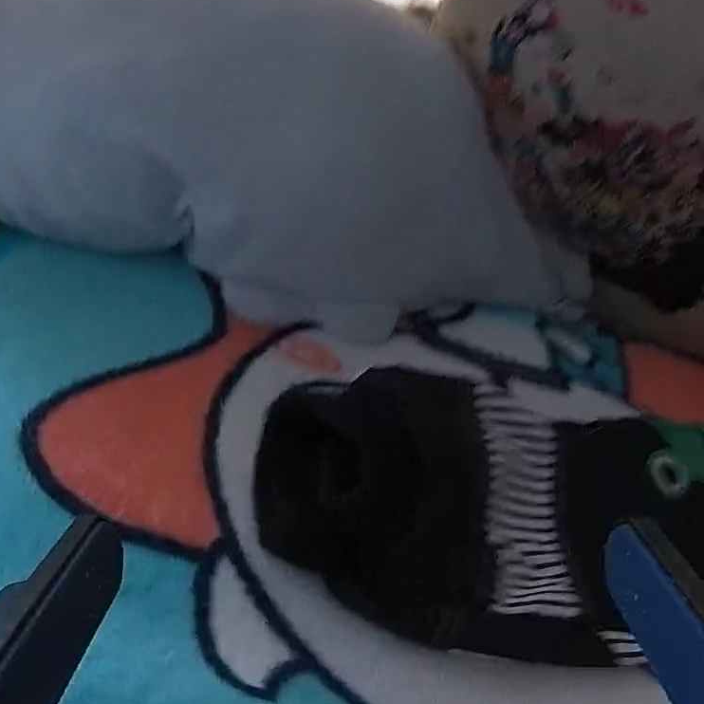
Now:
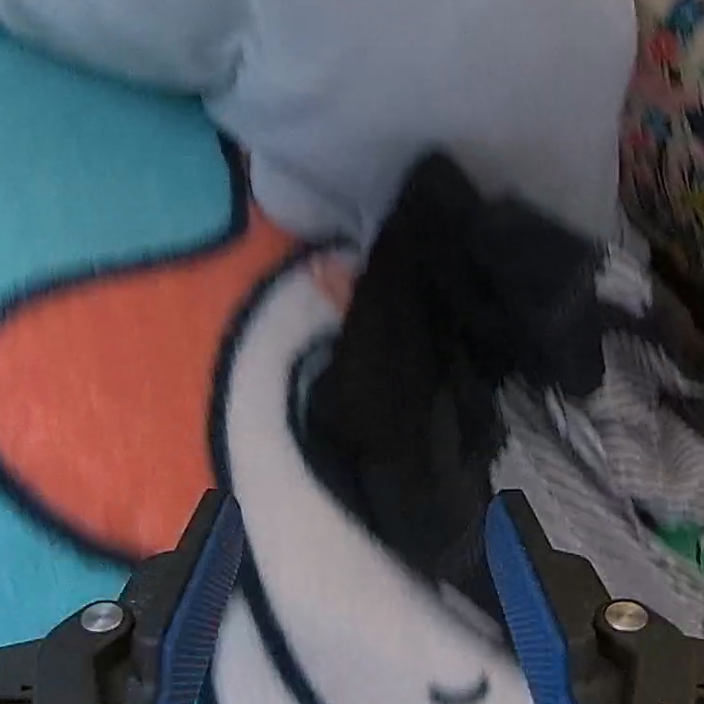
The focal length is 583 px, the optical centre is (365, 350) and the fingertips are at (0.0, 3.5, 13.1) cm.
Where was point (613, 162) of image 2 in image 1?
[507, 198]
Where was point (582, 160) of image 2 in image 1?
[462, 207]
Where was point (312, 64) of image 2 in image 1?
[230, 202]
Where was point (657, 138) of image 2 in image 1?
[533, 161]
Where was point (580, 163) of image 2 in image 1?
[462, 210]
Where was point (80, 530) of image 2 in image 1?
[110, 516]
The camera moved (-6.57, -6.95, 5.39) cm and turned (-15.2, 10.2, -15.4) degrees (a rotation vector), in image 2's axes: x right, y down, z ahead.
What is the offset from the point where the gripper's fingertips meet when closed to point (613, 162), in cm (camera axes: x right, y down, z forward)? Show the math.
Match in image 1: (507, 198)
Lens distortion: too large to triangulate
Depth by eye: about 26.9 cm
Right of the camera: about 12.7 cm
Down from the camera: about -9.6 cm
Offset = (right, down, depth) - fingertips = (12.7, -9.6, 26.9) - (0.0, 3.5, 13.1) = (12.7, -13.1, 13.8) cm
If I closed now, would that point be between the fingertips? no
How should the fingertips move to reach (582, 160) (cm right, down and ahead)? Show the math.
Match in image 1: (462, 207)
Lens distortion: too large to triangulate
Depth by eye: about 24.7 cm
Right of the camera: about 10.1 cm
Down from the camera: about -8.8 cm
Offset = (right, down, depth) - fingertips = (10.1, -8.8, 24.7) - (0.0, 3.5, 13.1) = (10.1, -12.3, 11.6) cm
If I closed now, would that point be between the fingertips? no
